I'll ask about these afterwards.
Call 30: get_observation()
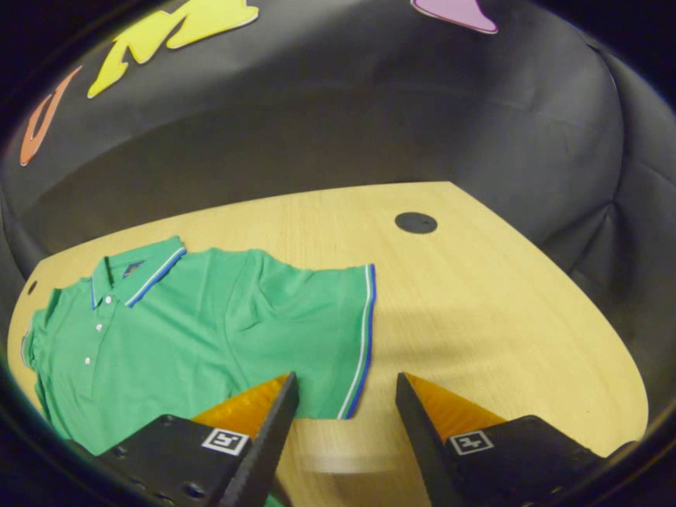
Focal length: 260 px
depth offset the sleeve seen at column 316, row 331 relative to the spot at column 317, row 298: -28 mm
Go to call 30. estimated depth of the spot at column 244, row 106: 253 mm
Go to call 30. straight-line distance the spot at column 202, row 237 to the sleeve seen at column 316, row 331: 224 mm
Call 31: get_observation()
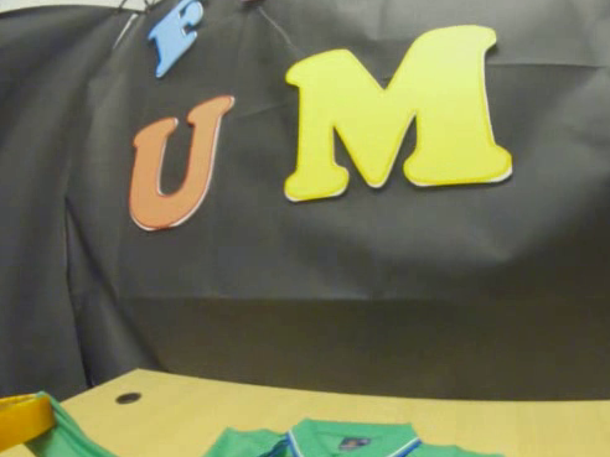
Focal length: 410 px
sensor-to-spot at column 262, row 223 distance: 662 mm
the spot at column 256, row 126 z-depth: 714 mm
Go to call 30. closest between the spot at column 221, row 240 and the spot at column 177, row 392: the spot at column 177, row 392
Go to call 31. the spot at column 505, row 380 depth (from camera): 456 mm
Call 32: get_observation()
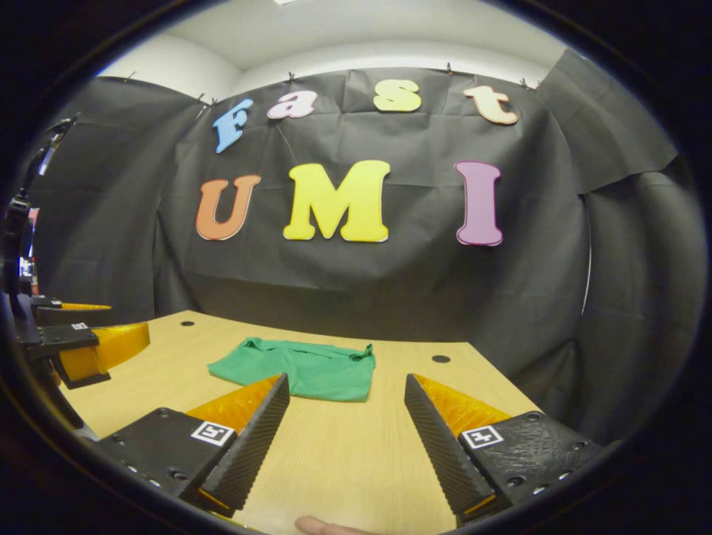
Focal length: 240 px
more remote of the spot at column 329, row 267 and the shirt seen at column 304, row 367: the spot at column 329, row 267
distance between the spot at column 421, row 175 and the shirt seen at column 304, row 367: 713 mm
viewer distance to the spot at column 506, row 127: 623 mm
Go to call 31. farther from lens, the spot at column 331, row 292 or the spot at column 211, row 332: the spot at column 211, row 332
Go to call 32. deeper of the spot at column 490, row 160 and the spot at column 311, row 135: the spot at column 311, row 135
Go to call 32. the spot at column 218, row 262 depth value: 796 mm
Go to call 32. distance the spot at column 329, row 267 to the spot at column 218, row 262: 449 mm
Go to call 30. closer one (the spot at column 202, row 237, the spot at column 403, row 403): the spot at column 403, row 403
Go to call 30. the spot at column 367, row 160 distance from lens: 346 mm
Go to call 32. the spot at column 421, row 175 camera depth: 693 mm
